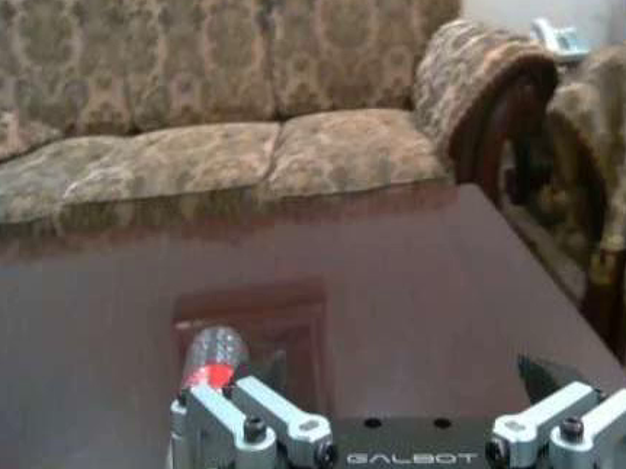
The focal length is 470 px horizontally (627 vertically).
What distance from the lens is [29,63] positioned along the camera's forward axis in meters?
1.842

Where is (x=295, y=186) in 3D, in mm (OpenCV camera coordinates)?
(-43, -99, 1308)

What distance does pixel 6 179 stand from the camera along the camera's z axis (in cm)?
147.8

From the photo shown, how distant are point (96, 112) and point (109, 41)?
0.204m

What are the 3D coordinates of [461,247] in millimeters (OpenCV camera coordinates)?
(249, 16, 772)

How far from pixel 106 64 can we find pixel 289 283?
4.664 ft

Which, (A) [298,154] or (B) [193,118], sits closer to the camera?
(A) [298,154]

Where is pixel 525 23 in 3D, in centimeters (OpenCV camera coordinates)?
(98.1, -73.1, 206.7)

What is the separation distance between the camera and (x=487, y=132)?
1.283 meters

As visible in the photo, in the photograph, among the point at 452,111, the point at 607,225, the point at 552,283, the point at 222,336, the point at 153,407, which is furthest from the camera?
the point at 452,111

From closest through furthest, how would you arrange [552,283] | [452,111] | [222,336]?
[222,336], [552,283], [452,111]

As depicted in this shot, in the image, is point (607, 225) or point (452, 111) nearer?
point (607, 225)

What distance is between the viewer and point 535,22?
1906 millimetres

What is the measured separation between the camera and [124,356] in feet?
2.142

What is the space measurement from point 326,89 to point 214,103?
42.4 cm

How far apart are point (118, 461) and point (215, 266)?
1.112 feet

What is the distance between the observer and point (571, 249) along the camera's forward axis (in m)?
1.276

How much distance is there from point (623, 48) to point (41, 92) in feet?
6.248

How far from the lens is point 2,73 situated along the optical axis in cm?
184.5

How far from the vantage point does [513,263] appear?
2.332 ft

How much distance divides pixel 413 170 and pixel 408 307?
68.3 centimetres

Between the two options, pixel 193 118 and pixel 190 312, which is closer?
pixel 190 312

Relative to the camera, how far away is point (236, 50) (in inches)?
71.69
